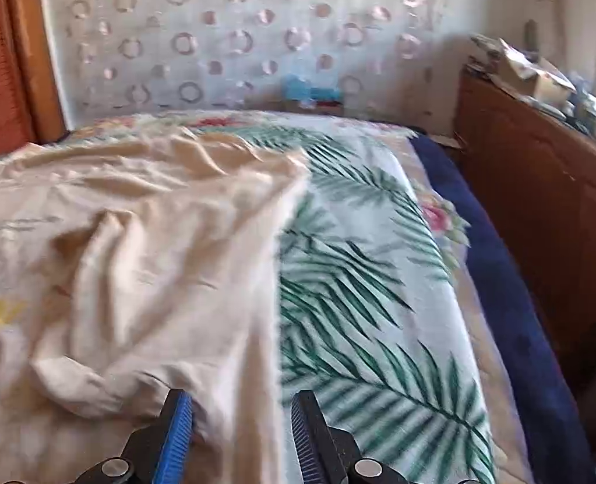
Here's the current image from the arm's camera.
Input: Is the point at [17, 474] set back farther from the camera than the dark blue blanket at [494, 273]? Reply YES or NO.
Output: NO
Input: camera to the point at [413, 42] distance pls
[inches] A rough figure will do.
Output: I'd estimate 67 inches.
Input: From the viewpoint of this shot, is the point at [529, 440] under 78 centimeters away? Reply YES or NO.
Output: YES
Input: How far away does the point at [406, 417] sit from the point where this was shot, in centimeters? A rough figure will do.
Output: Depth: 17 centimeters.
